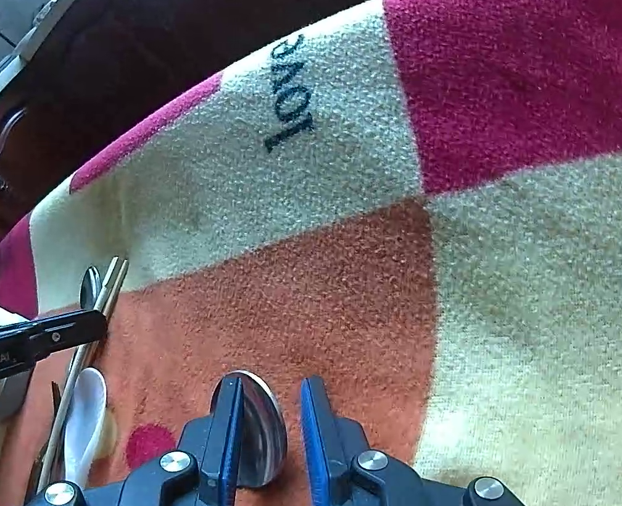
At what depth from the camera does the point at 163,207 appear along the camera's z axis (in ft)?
0.648

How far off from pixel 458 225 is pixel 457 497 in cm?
7.9

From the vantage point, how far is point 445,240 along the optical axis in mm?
117

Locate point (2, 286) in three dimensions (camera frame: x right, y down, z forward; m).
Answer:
(-0.372, 0.031, 0.350)

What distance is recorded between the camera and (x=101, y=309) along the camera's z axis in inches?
8.45

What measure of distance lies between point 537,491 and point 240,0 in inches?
35.40

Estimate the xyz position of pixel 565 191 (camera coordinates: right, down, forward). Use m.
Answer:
(0.079, -0.021, 0.098)

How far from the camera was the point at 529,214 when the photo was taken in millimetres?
103

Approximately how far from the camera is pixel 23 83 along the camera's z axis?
2.623 ft

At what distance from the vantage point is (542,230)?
0.330ft

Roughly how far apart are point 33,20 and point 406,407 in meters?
1.931

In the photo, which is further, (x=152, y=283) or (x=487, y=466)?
(x=152, y=283)

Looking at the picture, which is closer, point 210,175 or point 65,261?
point 210,175

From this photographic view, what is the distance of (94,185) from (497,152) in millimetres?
240

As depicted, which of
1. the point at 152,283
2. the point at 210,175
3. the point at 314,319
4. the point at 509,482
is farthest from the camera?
the point at 152,283

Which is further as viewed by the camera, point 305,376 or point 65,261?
point 65,261

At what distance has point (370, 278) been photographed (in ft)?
0.421

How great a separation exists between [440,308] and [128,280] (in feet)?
0.614

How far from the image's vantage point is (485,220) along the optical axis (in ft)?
0.363

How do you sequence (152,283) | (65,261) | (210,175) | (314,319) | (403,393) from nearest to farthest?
(403,393), (314,319), (210,175), (152,283), (65,261)

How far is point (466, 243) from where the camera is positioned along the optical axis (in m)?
0.113

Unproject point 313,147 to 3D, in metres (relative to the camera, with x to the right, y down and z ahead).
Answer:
(0.002, -0.042, 0.146)

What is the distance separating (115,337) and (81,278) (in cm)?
8.1
